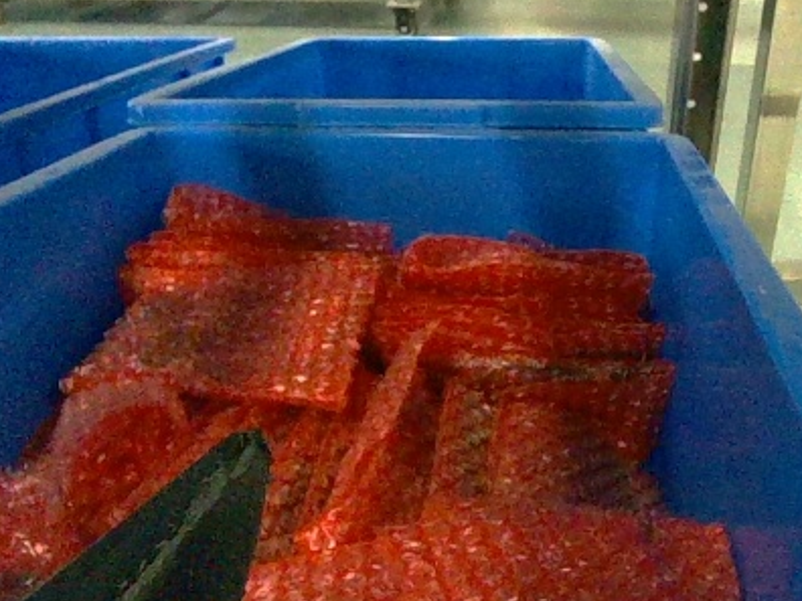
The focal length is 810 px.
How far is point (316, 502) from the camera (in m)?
0.304
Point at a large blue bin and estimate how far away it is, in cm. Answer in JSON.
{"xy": [377, 81], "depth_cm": 95.3}
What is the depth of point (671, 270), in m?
0.428
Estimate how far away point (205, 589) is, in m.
0.082
